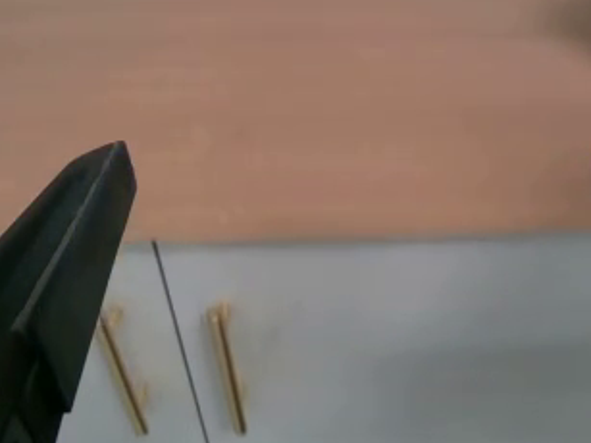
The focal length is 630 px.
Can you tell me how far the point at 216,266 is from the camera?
40.2 cm

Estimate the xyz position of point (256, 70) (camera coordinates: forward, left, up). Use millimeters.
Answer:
(526, 33, 128)

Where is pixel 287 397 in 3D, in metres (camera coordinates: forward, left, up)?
(0.517, 0.006, -0.142)

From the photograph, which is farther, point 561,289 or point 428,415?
point 428,415

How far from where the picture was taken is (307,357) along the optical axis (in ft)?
1.562

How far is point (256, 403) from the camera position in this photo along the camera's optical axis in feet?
1.724

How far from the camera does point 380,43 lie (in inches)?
21.74

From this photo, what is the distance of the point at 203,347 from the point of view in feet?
1.525

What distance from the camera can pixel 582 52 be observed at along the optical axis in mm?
516

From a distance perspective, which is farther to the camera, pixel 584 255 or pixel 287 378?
pixel 287 378

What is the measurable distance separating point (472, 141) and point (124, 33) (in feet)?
1.193

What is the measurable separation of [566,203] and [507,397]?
0.216 m

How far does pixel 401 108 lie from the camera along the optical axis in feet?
1.522

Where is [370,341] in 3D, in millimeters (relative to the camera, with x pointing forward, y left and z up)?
(462, -55, -87)

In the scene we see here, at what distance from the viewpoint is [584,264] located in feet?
1.318

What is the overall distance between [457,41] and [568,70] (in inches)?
4.01

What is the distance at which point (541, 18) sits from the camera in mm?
578

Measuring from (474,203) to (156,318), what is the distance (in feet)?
0.749

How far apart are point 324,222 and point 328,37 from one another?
0.262 m

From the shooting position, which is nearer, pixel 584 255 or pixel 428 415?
pixel 584 255

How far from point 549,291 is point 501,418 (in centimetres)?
17.5
